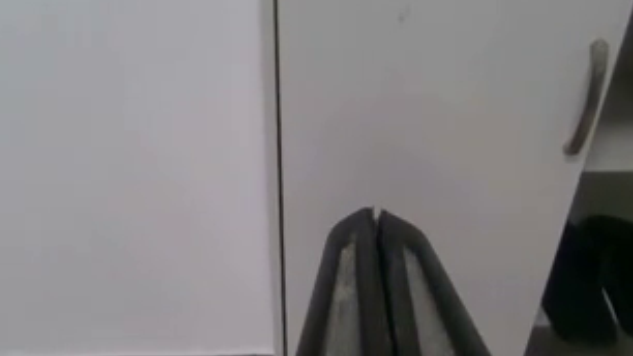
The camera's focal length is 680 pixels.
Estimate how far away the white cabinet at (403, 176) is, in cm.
57.5
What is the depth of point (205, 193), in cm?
91.6
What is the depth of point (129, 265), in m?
0.998
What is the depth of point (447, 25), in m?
0.476
